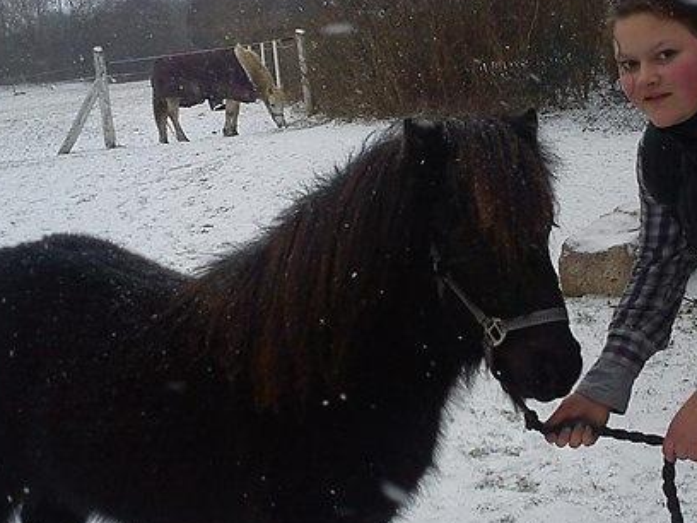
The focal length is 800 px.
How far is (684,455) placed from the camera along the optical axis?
1.81m

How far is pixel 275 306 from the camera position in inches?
84.9

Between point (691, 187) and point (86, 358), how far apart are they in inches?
71.4

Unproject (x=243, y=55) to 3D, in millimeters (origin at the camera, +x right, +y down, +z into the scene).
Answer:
(-2224, -4436, 17900)

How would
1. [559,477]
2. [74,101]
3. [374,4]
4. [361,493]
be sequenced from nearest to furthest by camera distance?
[361,493] < [559,477] < [374,4] < [74,101]

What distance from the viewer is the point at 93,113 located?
2644 cm

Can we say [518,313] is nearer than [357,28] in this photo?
Yes

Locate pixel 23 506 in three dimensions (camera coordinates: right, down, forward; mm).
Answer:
(-1169, 890, 2995)

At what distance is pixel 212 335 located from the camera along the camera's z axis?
2.33 metres

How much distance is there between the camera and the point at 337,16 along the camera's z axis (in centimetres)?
1619

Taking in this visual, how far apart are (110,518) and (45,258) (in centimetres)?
89

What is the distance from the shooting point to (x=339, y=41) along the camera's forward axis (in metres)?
15.8

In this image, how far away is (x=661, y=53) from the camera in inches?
70.2

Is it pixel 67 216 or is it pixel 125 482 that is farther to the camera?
pixel 67 216

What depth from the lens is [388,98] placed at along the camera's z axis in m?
14.2

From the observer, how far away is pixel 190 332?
2411 mm

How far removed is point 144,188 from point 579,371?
441 inches

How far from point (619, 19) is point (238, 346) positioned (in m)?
1.30

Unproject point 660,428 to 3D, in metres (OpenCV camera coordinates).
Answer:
(1.77, 0.94, 4.34)

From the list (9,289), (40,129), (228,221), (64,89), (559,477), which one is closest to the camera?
(9,289)

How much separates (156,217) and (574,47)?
7712 millimetres

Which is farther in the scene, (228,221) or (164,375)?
(228,221)

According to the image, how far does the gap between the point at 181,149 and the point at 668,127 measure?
582 inches
